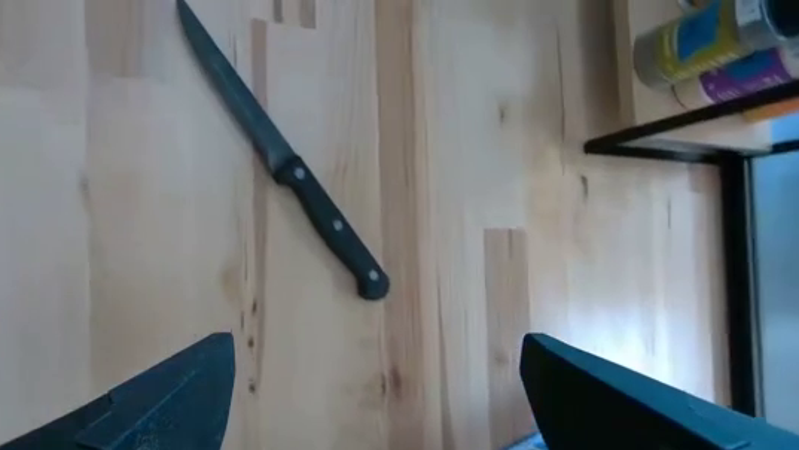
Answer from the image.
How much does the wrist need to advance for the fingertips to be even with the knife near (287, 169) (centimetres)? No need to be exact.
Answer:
19 centimetres
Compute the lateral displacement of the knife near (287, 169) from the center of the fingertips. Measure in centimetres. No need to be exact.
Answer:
left 4 centimetres
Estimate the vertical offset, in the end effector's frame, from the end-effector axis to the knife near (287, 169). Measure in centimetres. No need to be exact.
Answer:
up 1 centimetre
